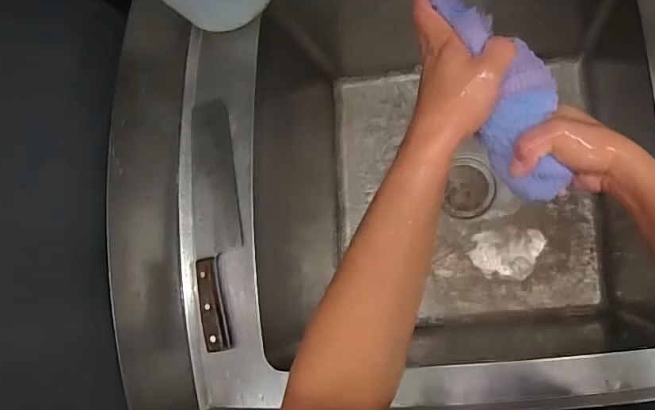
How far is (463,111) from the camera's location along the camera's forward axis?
0.352 meters

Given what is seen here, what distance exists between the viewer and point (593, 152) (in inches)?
13.64

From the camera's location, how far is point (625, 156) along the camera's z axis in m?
0.343

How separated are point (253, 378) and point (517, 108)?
1.540ft

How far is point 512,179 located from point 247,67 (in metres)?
0.424

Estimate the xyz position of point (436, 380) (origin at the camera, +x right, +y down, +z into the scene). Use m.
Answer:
(0.158, 0.265, 0.690)

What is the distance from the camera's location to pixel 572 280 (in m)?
0.792

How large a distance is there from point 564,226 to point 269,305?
550 millimetres

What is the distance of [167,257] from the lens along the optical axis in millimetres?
633

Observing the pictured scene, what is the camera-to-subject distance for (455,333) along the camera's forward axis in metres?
0.869

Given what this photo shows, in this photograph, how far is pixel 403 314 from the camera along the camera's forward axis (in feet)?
1.204

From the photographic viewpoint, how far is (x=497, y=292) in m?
0.841

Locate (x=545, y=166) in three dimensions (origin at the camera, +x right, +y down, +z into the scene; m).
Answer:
(0.175, -0.034, 0.369)

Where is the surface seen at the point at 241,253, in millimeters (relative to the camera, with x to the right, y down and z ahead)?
(-114, 59, 630)

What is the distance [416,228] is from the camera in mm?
364
